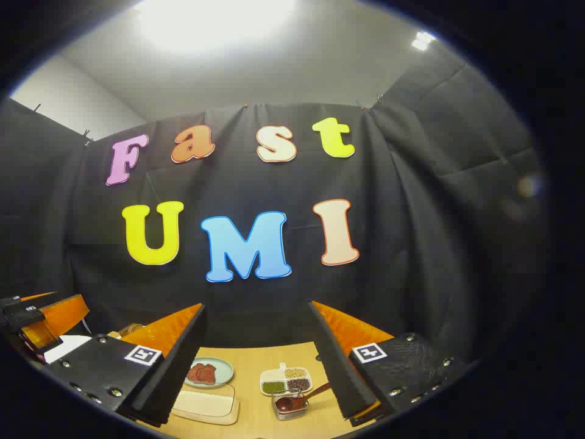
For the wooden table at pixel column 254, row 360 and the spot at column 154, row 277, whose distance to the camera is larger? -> The spot at column 154, row 277
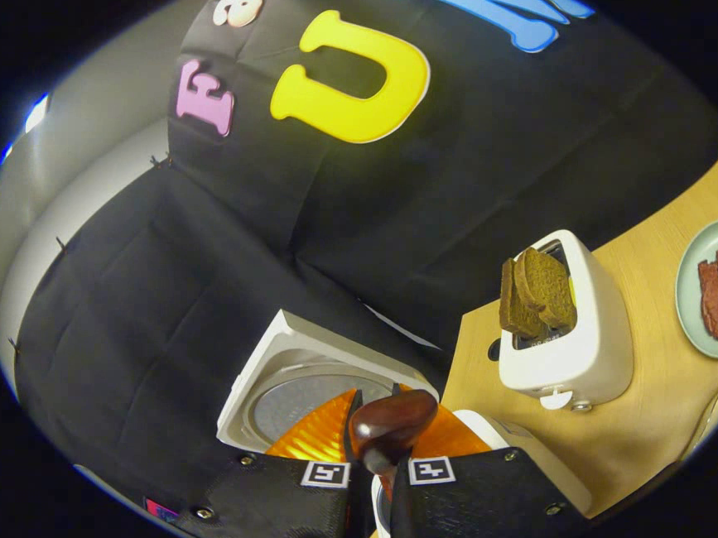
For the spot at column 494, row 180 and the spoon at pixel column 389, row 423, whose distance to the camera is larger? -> The spot at column 494, row 180
